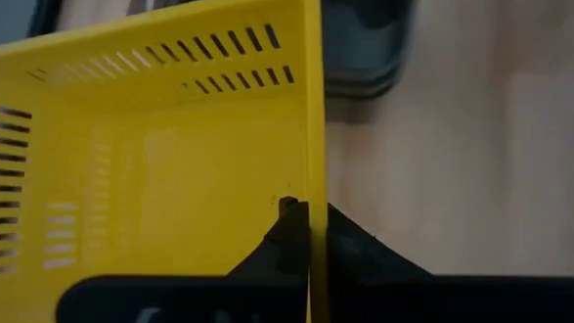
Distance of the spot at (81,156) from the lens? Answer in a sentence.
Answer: Relative to the camera, the spot at (81,156) sits at a depth of 8.0 in.
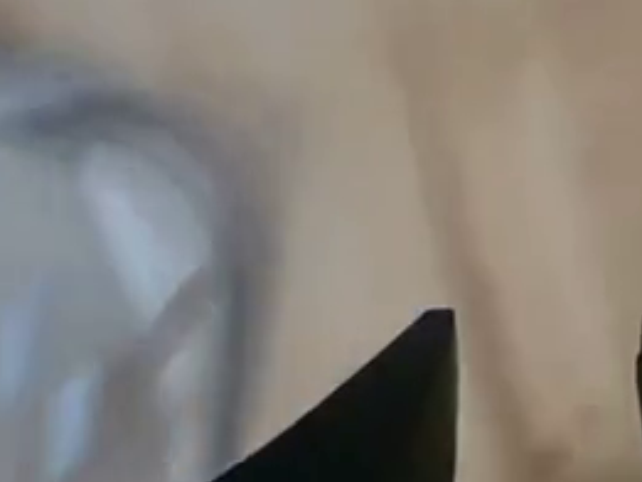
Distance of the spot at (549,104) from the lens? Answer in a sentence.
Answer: Relative to the camera, the spot at (549,104) sits at a depth of 11.4 in.
